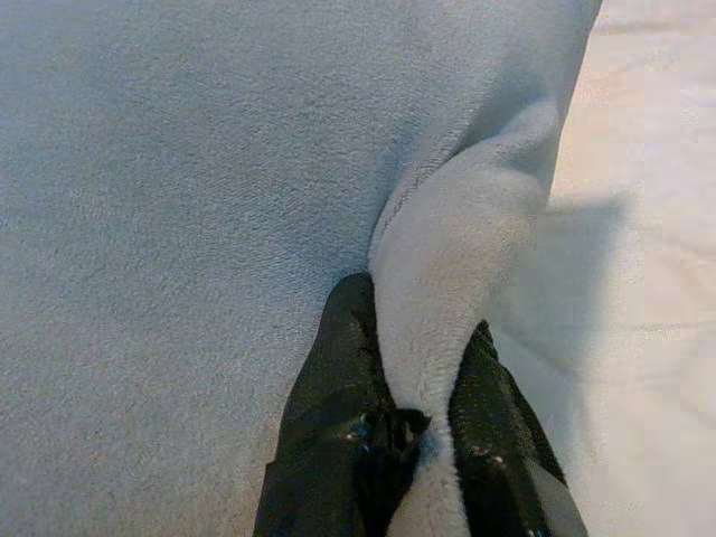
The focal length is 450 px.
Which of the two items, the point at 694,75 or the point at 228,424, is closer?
the point at 228,424

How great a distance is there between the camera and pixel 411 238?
3.28 inches

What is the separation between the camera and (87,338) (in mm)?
90

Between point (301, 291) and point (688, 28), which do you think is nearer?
point (301, 291)

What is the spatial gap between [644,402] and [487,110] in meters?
0.171

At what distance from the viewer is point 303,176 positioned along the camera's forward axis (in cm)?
9.8

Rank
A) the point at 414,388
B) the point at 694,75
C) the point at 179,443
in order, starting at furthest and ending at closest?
the point at 694,75
the point at 179,443
the point at 414,388

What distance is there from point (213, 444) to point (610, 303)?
0.228 meters

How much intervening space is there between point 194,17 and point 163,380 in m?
0.077

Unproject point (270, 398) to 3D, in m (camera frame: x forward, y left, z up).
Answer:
(0.088, 0.016, -0.025)

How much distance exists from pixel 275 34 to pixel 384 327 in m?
0.069

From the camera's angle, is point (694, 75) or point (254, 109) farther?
point (694, 75)

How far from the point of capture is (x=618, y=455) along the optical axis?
0.628 feet

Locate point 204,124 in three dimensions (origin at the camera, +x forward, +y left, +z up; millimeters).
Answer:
(98, 33, 30)

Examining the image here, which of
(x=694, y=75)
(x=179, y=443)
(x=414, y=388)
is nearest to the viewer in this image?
(x=414, y=388)

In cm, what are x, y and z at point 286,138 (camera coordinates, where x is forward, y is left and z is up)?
(9.8, 1.5, 2.7)

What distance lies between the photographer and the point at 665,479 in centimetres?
17.9

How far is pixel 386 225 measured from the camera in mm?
95

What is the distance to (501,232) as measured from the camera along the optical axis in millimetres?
76

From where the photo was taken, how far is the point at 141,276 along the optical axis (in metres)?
0.095

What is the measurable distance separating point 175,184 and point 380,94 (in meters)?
0.048

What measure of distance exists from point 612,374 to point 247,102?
8.19 inches

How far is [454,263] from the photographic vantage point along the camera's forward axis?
7.0 centimetres
